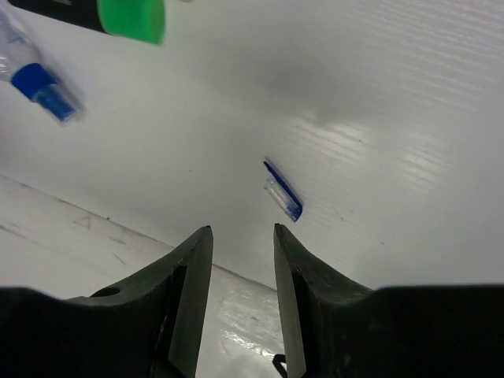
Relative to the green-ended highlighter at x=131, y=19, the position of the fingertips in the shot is lower.
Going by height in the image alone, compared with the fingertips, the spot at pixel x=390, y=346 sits lower.
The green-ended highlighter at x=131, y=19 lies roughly 5.2 inches from the fingertips.
